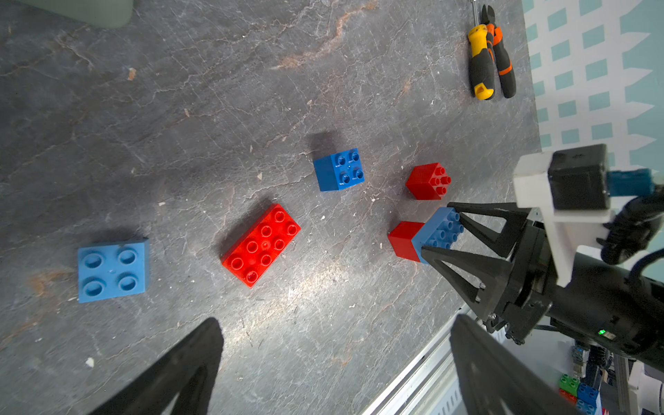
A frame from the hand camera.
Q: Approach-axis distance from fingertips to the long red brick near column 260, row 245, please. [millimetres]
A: 98 mm
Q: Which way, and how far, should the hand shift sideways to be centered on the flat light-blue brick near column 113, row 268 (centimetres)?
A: left 14.2 cm
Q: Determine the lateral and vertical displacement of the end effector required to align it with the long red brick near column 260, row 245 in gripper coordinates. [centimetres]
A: left 6.3 cm, then down 3.2 cm
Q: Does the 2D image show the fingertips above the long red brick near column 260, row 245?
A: no
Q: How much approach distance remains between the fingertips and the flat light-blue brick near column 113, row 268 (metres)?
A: 0.053 m
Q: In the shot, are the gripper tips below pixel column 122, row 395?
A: no
